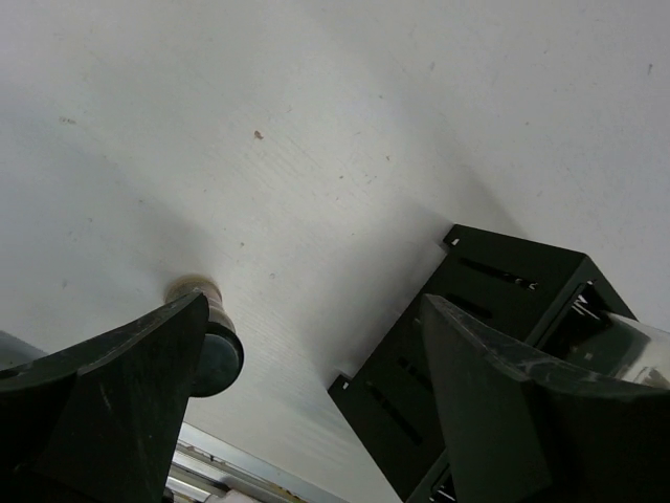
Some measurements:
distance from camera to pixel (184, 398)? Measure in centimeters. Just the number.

12.7

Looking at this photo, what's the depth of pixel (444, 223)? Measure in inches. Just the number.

14.4

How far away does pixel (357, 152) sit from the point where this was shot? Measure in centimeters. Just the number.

32.3

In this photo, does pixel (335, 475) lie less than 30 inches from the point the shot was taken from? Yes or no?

Yes

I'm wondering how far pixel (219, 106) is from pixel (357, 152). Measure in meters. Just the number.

0.109

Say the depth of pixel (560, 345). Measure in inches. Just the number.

10.3

